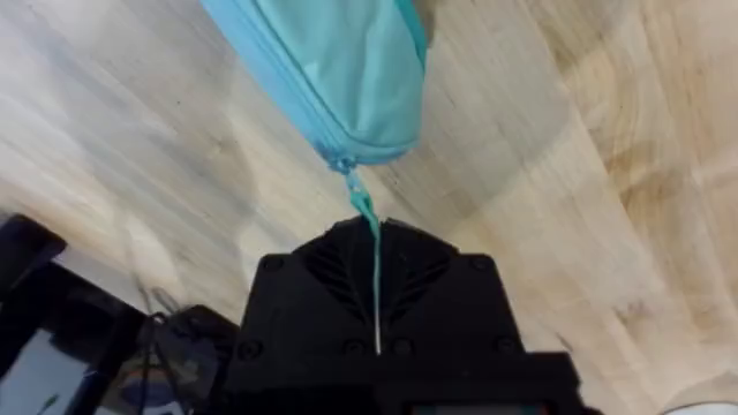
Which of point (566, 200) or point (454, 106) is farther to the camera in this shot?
point (566, 200)

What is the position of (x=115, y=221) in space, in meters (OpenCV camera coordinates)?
(-0.217, 0.017, 0.354)

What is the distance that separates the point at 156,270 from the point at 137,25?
0.773 ft

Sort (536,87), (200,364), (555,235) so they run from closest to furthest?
(536,87) → (555,235) → (200,364)

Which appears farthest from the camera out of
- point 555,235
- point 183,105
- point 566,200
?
point 555,235

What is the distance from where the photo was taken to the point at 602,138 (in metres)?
0.275

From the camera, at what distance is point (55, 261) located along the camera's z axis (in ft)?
1.294

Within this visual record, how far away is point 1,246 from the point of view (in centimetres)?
34.3

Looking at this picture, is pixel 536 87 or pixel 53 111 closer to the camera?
pixel 536 87

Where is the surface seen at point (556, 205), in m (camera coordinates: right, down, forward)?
(0.136, 0.003, 0.315)

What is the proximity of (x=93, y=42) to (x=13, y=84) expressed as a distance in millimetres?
73

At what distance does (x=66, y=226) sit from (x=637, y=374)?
0.596 metres

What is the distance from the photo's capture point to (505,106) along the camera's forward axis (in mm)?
263

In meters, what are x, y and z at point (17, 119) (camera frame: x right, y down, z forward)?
(-0.245, -0.056, 0.290)

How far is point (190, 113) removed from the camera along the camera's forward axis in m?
0.279

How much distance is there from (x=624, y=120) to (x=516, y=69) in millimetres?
81

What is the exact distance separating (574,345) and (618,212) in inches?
7.59

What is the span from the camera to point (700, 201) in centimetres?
30.4

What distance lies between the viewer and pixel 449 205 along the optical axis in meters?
0.321

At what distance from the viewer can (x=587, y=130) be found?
272mm

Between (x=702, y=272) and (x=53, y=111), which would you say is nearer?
(x=53, y=111)

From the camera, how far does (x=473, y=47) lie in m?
0.240

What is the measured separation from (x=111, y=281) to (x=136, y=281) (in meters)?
0.026
